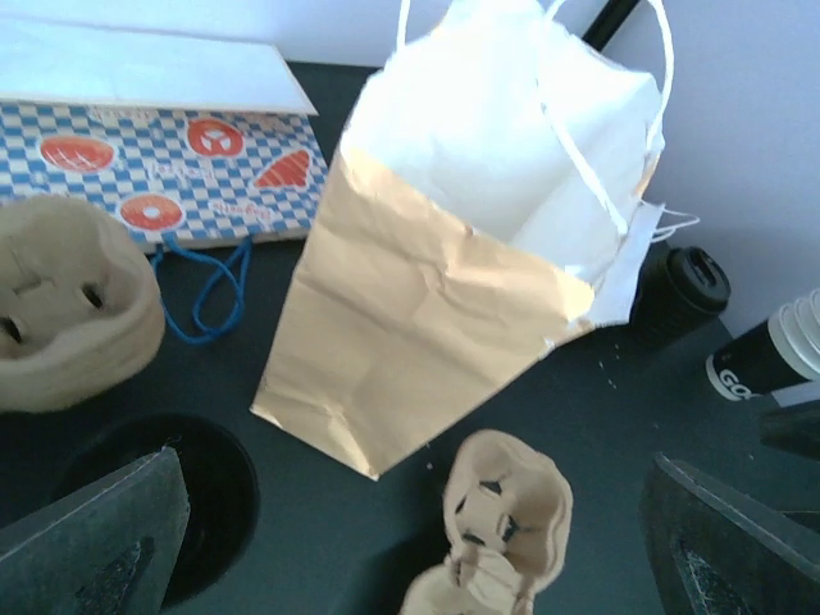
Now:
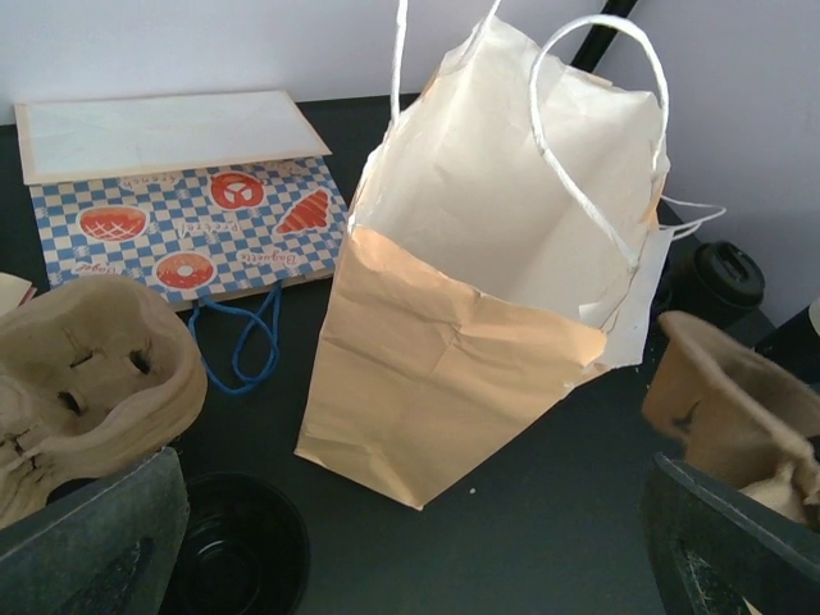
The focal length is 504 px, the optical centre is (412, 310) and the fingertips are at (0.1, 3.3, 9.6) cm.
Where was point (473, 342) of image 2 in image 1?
[457, 288]
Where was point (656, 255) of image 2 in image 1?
[645, 227]
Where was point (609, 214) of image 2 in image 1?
[603, 182]
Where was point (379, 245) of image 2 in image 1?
[372, 168]
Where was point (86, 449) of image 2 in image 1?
[24, 376]
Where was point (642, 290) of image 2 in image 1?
[630, 256]
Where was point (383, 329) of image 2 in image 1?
[363, 268]
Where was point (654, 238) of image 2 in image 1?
[644, 211]
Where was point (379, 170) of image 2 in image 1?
[377, 97]
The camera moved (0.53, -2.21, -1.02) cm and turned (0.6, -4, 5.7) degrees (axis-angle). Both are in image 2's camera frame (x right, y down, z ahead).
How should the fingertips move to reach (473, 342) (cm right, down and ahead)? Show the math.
Same point in image 1: (457, 288)
Lens distortion: small
Corrected for the turn = (457, 288) rotated by (-0.6, 4, -5.7) degrees = (490, 287)
Disparity in y = 287 - 342 = -55 px
Pixels from centre = 287 - 310 = -23 px
Depth = (focal length × move down - pixels from centre × move ahead) / disparity = (504 × (-2.21) - (-23) × (-1.02)) / (-55) = (-1113.84 - 23.46) / (-55) = -1137.3 / (-55) = 20.7 cm
Right of the camera = (x - centre x) × depth / focal length = (473 - 412) × 20.7 / 504 = 2.5 cm
Down from the camera = (y - centre y) × depth / focal length = (342 - 310) × 20.7 / 504 = 1.3 cm
From the fingertips = (right, down, depth) - fingertips = (2.5, 1.3, 20.7) - (0.1, 3.3, 9.6) = (2.4, -2.0, 11.1) cm
Is that point where the fingertips would close? no
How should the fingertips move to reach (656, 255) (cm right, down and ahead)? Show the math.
Same point in image 1: (645, 227)
Lens distortion: small
Corrected for the turn = (645, 227) rotated by (-0.6, 4, -5.7) degrees = (679, 204)
Disparity in y = 204 - 255 = -51 px
Pixels from centre = 204 - 310 = -106 px
Depth = (focal length × move down - pixels from centre × move ahead) / disparity = (504 × (-2.21) - (-106) × (-1.02)) / (-51) = (-1113.84 - 108.12) / (-51) = -1221.96 / (-51) = 24.0 cm
Right of the camera = (x - centre x) × depth / focal length = (656 - 412) × 24.0 / 504 = 11.6 cm
Down from the camera = (y - centre y) × depth / focal length = (255 - 310) × 24.0 / 504 = -2.6 cm
From the fingertips = (right, down, depth) - fingertips = (11.6, -2.6, 24.0) - (0.1, 3.3, 9.6) = (11.5, -5.9, 14.4) cm
Is that point where the fingertips would close? no
